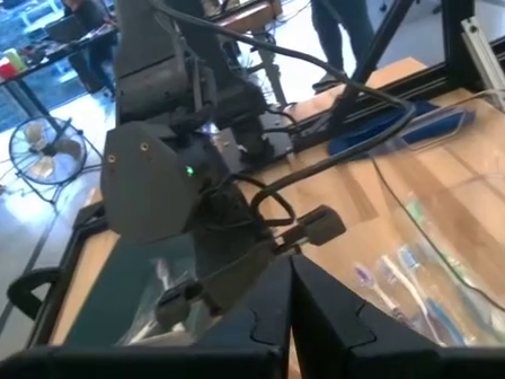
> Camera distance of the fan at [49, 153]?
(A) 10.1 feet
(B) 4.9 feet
(A) 10.1 feet
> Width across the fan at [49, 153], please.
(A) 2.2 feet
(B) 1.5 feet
(A) 2.2 feet
